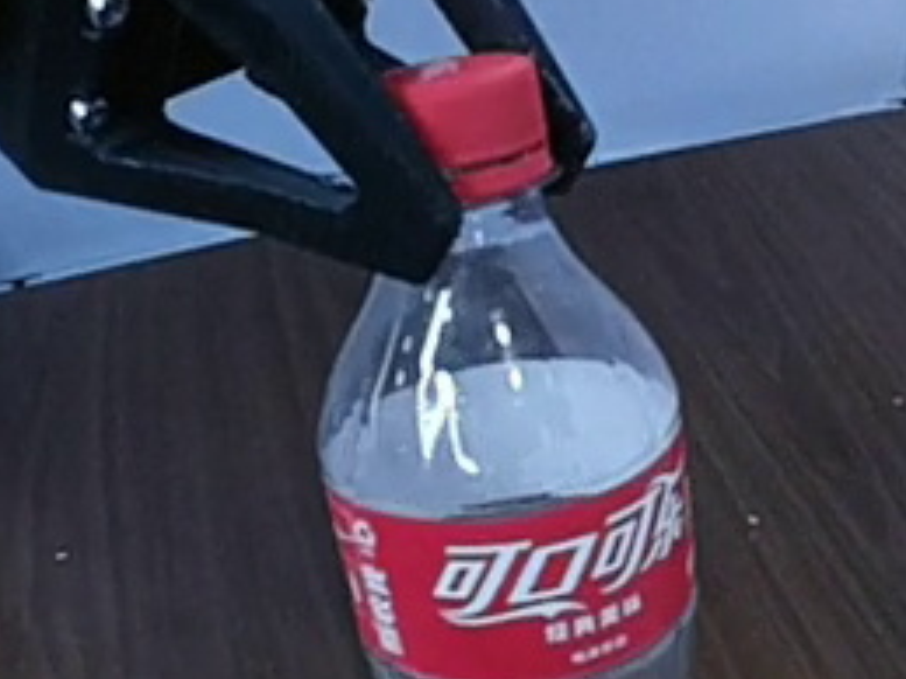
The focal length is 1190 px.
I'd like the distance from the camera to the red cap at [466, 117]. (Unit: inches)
It's roughly 6.7 in from the lens.
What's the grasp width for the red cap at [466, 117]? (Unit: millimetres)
It measures about 18 mm.
